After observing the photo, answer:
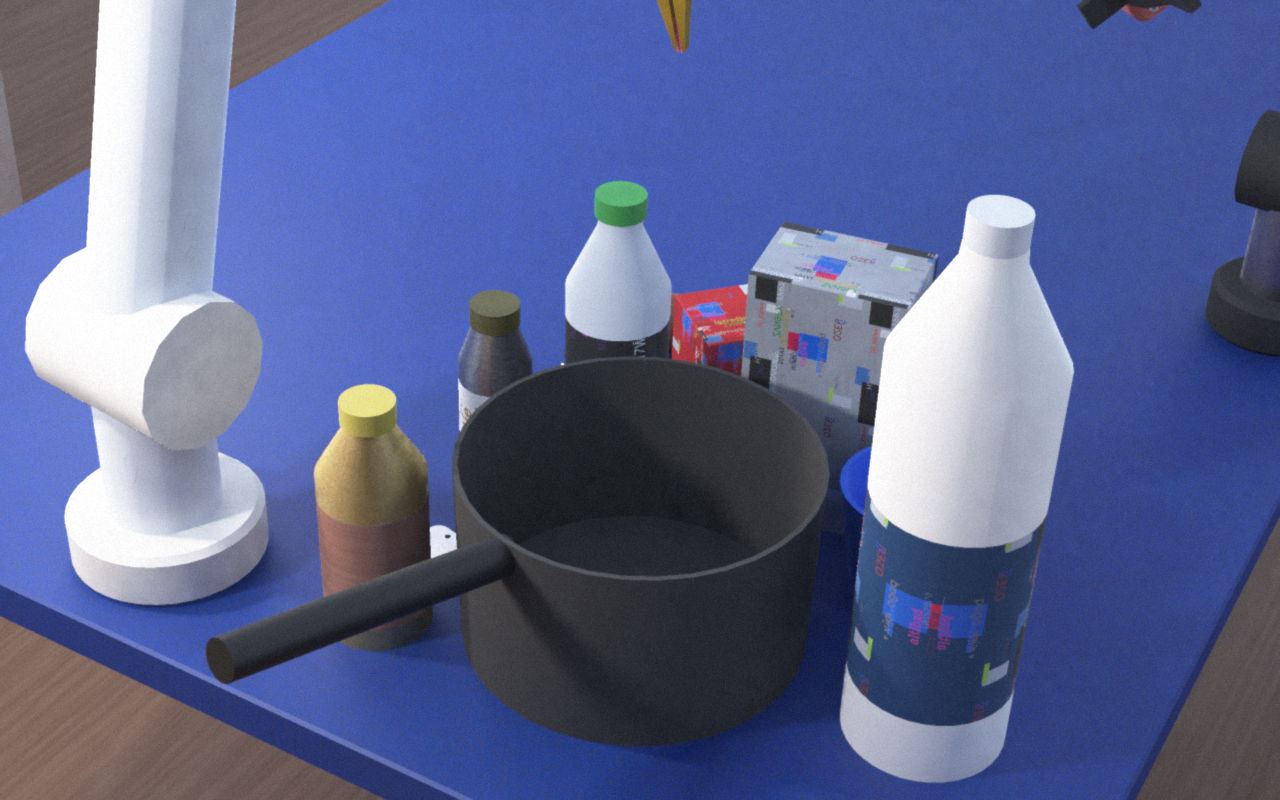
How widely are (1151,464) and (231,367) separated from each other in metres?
0.581

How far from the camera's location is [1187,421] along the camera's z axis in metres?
1.289

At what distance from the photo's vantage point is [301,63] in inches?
66.87

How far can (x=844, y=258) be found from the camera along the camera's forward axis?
112.0 cm

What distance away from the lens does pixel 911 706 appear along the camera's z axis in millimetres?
985

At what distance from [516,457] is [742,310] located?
0.203 meters

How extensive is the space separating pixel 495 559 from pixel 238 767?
99.4 centimetres

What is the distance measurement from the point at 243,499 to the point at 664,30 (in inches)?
31.44

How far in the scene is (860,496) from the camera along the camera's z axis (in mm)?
1125

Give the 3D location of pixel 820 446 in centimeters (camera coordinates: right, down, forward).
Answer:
(9.7, 2.5, 105.6)

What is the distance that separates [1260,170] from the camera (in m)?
1.305

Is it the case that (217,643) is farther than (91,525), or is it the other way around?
(91,525)

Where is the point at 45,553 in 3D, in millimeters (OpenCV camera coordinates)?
(-346, 89, 1141)

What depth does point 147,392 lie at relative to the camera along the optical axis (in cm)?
101.6

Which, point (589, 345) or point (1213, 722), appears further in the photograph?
point (1213, 722)

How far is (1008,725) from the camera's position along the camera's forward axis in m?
1.048

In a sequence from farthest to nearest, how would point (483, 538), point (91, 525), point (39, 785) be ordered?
1. point (39, 785)
2. point (91, 525)
3. point (483, 538)
